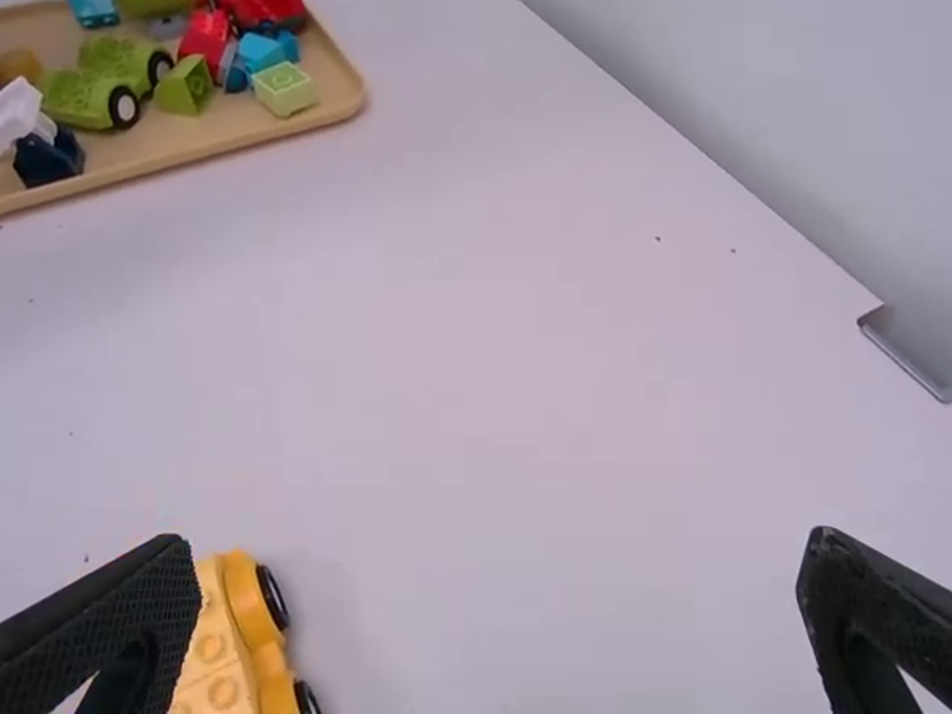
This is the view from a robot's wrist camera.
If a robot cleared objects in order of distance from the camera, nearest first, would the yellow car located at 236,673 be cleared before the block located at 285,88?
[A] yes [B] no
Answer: A
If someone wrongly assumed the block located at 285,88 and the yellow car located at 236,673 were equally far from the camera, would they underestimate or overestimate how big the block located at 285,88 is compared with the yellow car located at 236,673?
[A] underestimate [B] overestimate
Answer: A
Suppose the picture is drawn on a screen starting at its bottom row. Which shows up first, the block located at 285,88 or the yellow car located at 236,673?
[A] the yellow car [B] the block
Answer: A
